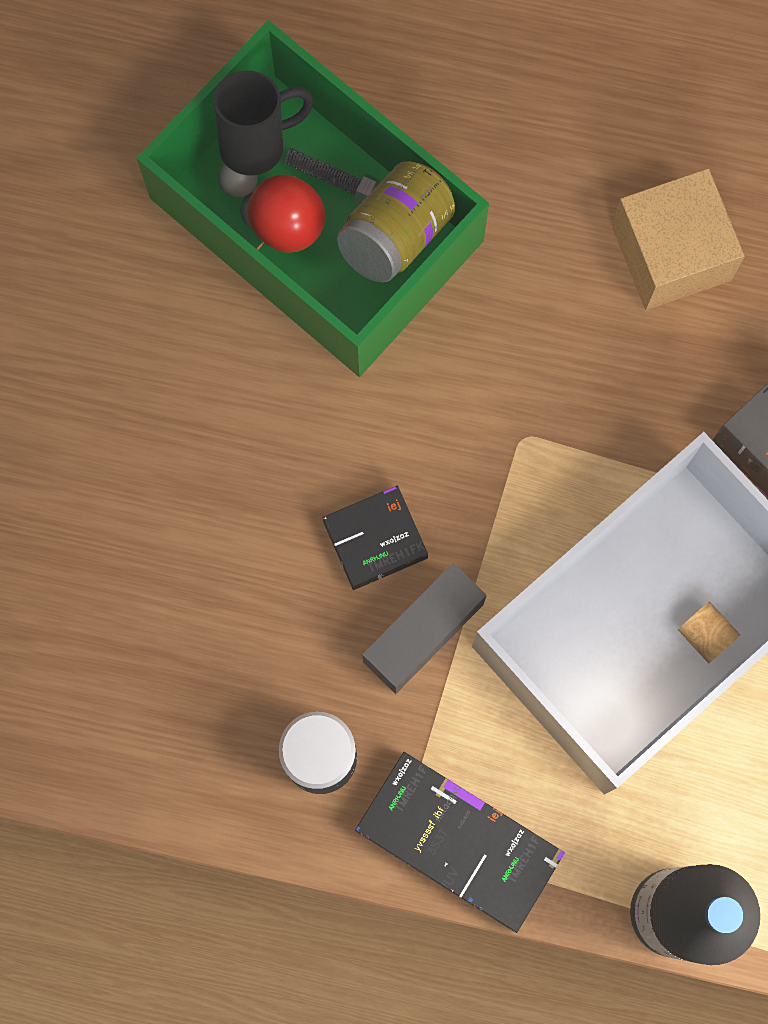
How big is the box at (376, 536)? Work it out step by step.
Physical span ≈ 8.5 cm
Opposite edges: (337, 554), (413, 521)
Span in the image = √((413 - 337)² + (554 - 521)²) = 83 px
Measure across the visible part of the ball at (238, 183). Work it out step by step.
Physical span ≈ 3.9 cm
Opposite edges: (217, 175), (253, 189)
Span in the image = √((253 - 217)² + (189 - 175)²) = 39 px
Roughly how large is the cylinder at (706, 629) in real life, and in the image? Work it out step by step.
Physical span ≈ 4.6 cm
Opposite edges: (693, 615), (724, 649)
Span in the image = √((724 - 693)² + (649 - 615)²) = 46 px
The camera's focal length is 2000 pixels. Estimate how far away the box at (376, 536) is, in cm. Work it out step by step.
Distance from the camera = focal length · physical span / span in the image = 2000 · 8.5 / 83 = 204.8 cm
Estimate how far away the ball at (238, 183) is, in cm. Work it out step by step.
Distance from the camera = focal length · physical span / span in the image = 2000 · 3.9 / 39 = 200.0 cm
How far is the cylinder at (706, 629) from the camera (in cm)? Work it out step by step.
Distance from the camera = focal length · physical span / span in the image = 2000 · 4.6 / 46 = 200.0 cm
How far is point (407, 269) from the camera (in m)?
2.129
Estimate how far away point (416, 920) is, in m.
2.880
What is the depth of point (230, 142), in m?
2.029
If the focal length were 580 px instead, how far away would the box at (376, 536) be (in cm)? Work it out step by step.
Distance from the camera = focal length · physical span / span in the image = 580 · 8.5 / 83 = 59.4 cm
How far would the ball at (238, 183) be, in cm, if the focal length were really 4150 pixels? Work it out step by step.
Distance from the camera = focal length · physical span / span in the image = 4150 · 3.9 / 39 = 415.0 cm
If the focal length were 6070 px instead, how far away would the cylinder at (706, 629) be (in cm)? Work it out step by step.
Distance from the camera = focal length · physical span / span in the image = 6070 · 4.6 / 46 = 607.0 cm
